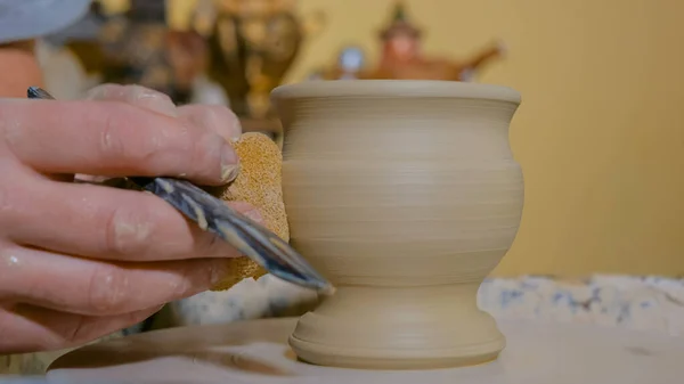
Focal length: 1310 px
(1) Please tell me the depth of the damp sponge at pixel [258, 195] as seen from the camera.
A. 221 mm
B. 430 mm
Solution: B
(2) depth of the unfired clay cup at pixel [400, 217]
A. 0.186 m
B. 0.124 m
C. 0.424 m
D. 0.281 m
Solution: C
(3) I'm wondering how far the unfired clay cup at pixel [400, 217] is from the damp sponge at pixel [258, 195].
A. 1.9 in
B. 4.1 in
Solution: A
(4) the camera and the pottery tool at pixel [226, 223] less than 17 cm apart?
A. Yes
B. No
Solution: B
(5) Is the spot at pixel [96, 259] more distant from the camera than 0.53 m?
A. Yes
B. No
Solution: B
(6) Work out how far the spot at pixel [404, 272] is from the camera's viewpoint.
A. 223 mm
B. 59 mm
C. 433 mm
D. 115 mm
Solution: C
